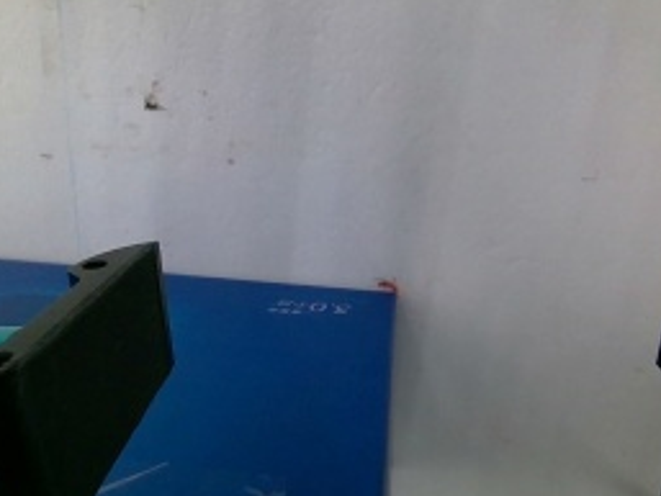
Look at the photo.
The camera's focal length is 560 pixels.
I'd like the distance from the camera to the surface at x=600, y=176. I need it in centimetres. 24.0cm.
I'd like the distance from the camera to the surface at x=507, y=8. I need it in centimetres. 22.8cm.
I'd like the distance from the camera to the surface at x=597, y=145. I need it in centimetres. 23.7cm.
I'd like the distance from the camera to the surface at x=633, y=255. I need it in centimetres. 24.6cm.
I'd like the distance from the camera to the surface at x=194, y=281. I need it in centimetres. 26.8cm.
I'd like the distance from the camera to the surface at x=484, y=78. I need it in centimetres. 23.6cm.
